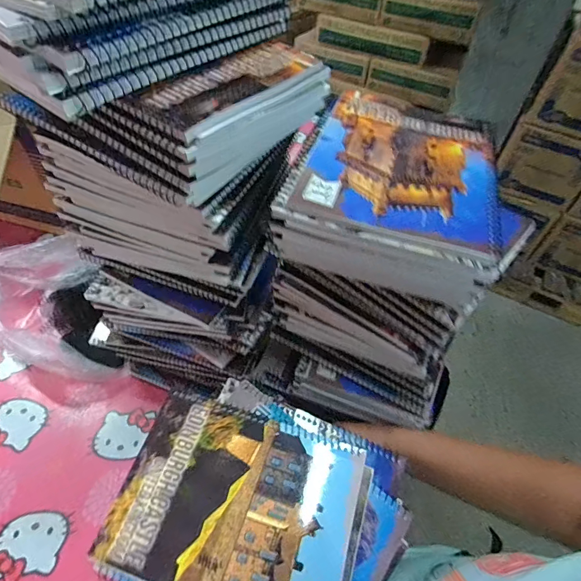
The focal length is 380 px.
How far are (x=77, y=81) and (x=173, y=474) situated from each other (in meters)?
0.30

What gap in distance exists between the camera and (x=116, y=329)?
0.53 m

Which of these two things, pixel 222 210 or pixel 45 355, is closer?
pixel 222 210

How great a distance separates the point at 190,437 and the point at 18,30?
12.38 inches

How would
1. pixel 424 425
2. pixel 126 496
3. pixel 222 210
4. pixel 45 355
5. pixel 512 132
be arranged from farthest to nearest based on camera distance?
pixel 512 132, pixel 45 355, pixel 424 425, pixel 126 496, pixel 222 210

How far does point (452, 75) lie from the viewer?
1.65 meters

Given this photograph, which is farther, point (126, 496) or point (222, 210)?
point (126, 496)

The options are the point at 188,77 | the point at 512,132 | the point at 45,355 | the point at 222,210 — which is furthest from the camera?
the point at 512,132

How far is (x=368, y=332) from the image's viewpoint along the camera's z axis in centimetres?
35.4

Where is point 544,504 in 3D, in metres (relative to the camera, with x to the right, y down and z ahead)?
(0.251, 0.212, 0.375)

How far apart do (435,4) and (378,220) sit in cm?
170.6

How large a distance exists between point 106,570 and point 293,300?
27.4 cm

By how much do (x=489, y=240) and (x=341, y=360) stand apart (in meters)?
0.22

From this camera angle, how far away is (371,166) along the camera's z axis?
0.30 meters

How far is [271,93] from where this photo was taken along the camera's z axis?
0.26m

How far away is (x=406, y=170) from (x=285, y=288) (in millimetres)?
157

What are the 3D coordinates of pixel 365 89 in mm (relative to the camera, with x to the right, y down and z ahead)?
(364, -975, 1835)

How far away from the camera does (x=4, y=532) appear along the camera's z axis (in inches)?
18.37

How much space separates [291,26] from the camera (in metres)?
1.86

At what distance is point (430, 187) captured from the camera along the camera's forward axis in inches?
11.44

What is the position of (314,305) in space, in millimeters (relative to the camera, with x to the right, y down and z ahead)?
(24, 15, 375)

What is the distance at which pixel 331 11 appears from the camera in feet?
5.69

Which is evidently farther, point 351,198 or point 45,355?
point 45,355
